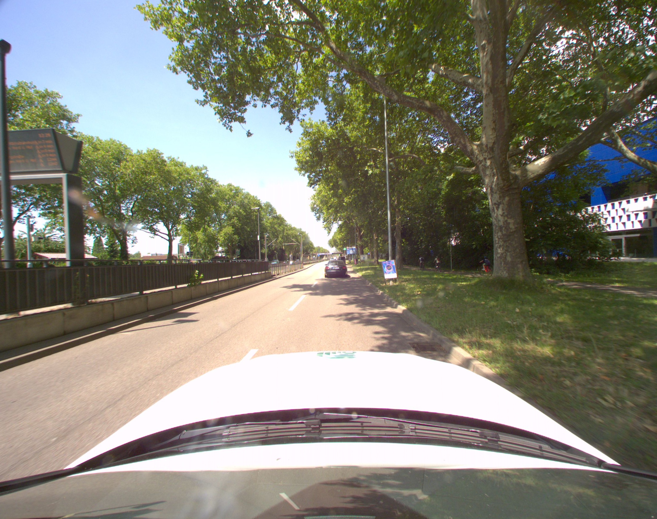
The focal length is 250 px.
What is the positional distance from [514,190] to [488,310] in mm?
4579

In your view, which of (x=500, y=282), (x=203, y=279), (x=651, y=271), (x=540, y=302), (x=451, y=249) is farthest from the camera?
(x=451, y=249)

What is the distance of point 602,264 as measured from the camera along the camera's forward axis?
20271 mm

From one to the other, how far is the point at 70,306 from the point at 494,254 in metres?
11.3

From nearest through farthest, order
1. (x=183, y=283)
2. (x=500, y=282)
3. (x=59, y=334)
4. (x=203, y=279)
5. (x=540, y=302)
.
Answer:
(x=59, y=334)
(x=540, y=302)
(x=500, y=282)
(x=183, y=283)
(x=203, y=279)

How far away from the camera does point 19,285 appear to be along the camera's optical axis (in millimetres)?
4121

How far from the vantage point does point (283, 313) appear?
6.65 meters

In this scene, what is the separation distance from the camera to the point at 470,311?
18.1 ft

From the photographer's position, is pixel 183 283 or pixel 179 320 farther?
pixel 183 283

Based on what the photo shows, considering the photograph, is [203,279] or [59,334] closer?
[59,334]

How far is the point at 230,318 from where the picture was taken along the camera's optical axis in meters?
6.16

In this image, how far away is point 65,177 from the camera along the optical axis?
5.12 m

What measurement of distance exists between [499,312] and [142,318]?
26.7ft

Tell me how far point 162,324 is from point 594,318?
867 centimetres

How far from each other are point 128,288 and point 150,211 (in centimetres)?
3370

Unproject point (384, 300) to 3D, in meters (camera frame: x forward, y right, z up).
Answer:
(8.64, 1.81, -1.46)

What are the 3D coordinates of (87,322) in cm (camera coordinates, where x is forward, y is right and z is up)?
(508, -508, -131)

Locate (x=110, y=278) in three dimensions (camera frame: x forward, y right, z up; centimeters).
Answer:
(579, -525, -48)

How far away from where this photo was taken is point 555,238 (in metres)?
19.9

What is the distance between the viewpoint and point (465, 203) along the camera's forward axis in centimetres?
2603

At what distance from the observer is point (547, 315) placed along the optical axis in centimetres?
470

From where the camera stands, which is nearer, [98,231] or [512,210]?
[512,210]

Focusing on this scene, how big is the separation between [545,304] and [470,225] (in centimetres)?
2249
